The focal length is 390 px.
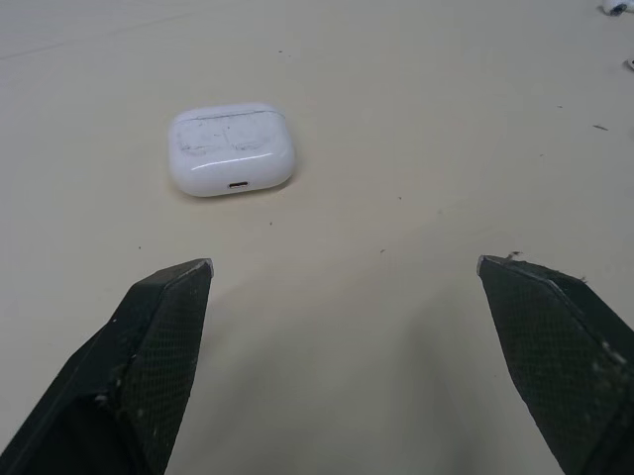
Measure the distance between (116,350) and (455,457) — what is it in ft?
0.292

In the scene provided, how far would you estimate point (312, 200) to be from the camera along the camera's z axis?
16.4 centimetres

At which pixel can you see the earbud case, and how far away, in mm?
(232, 148), 156 mm

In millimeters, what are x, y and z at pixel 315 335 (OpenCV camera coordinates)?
(0, 32, 126)

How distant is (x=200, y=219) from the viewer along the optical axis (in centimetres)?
15.5

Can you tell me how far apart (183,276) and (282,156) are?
91mm

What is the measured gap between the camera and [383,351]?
0.408 ft

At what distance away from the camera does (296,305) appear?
0.436 ft

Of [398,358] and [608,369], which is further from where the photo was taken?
[398,358]

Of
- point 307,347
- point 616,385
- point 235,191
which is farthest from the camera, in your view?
point 235,191

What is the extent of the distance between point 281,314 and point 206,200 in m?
0.062

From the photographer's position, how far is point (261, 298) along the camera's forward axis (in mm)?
133

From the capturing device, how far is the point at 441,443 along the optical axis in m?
0.105

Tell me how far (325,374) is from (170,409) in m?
0.057

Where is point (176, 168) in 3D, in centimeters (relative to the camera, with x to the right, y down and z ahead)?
(-5.5, -2.7, 15.4)

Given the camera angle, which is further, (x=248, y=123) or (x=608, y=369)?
(x=248, y=123)

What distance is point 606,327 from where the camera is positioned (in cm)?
6.3

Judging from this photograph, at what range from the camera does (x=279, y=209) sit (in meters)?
0.160
